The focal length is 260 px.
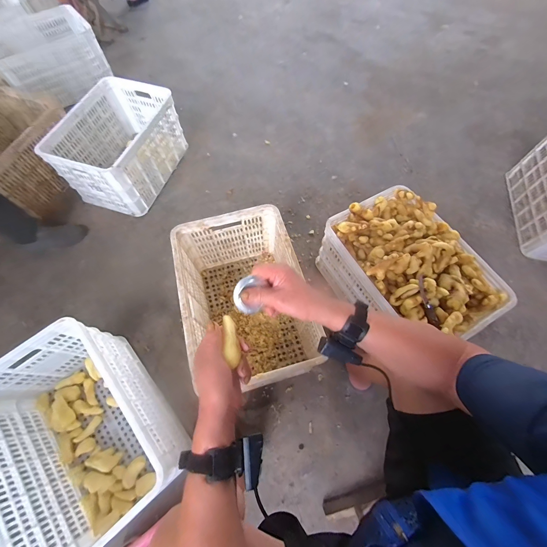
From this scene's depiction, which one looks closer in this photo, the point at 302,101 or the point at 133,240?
the point at 133,240

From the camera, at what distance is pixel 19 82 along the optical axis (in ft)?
4.10

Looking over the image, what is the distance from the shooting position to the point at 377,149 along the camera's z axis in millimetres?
1282

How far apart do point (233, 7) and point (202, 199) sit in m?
1.55

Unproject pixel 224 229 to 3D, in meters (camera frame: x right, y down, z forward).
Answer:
(-0.168, -0.150, 0.896)

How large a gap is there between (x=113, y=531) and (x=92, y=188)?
3.673 ft

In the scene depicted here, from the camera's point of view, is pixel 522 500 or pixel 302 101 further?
pixel 302 101

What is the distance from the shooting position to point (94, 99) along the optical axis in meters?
1.11

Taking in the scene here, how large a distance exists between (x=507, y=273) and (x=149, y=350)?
1.42 m

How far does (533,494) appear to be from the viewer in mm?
209

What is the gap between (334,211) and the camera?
3.888ft

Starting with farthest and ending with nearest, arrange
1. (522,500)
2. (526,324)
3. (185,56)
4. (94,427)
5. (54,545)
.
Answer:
1. (185,56)
2. (526,324)
3. (94,427)
4. (54,545)
5. (522,500)

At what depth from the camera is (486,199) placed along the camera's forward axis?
1.26 m

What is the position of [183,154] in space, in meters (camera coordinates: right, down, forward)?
(-0.446, -0.592, 1.304)

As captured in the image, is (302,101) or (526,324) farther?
(302,101)

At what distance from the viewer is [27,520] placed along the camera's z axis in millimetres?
590

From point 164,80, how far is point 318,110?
0.92 meters

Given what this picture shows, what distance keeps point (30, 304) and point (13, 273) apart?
0.514ft

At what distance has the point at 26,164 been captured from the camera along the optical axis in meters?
1.02

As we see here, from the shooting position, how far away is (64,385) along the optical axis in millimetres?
834

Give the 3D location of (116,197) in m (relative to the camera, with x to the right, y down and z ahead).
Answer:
(-0.666, -0.321, 1.109)

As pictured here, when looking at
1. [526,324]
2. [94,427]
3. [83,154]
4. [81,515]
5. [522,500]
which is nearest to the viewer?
[522,500]

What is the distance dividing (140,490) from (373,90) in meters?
2.15
